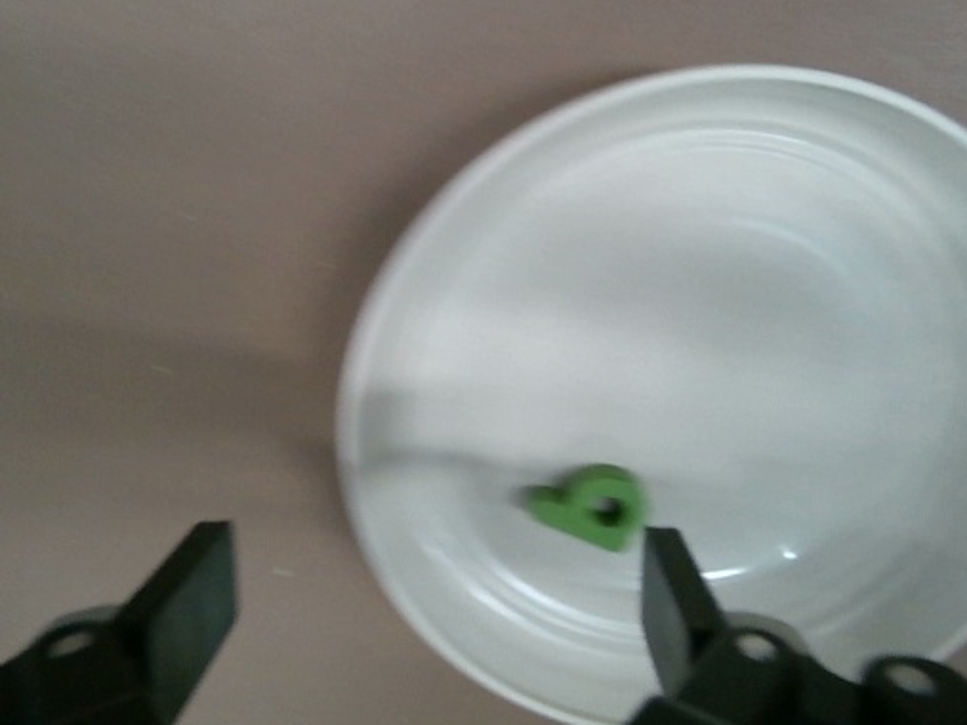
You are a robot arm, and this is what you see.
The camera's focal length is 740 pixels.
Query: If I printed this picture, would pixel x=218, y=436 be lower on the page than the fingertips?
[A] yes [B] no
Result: B
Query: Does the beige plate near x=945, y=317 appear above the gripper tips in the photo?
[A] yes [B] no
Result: A
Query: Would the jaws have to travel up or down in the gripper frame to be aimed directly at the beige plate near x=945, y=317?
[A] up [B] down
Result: A
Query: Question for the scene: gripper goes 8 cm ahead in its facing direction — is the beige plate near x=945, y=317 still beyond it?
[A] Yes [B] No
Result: B
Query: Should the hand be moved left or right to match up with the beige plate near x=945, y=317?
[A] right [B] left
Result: A
